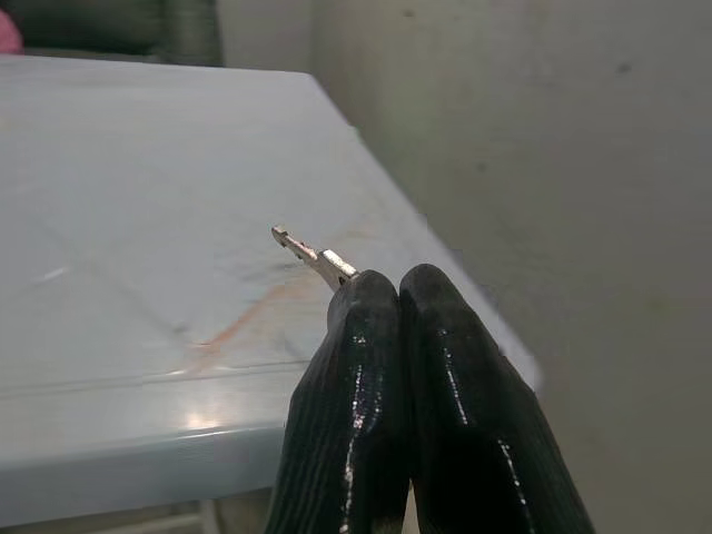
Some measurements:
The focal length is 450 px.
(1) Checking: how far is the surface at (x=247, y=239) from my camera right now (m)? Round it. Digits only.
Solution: 0.27
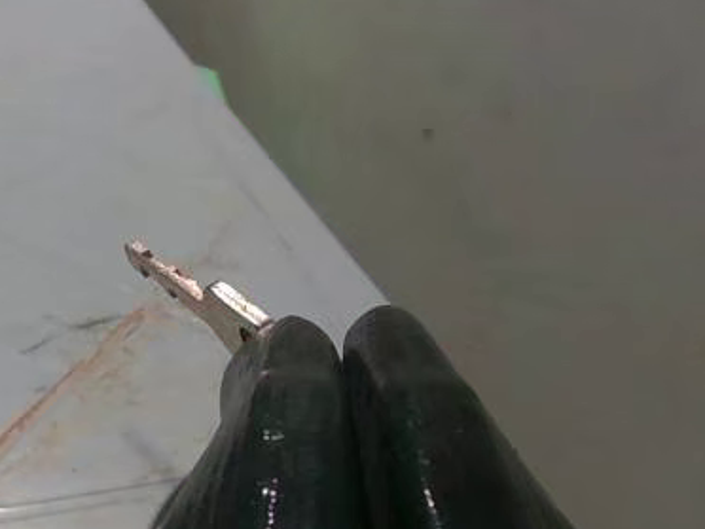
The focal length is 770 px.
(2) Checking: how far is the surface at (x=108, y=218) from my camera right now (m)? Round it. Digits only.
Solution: 0.31
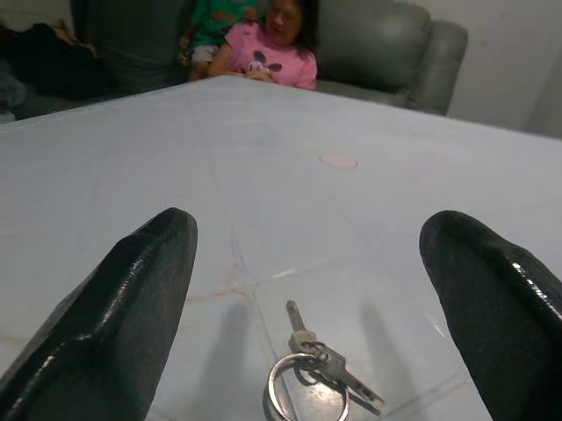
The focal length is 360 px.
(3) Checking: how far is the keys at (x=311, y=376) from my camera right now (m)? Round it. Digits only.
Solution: 0.17
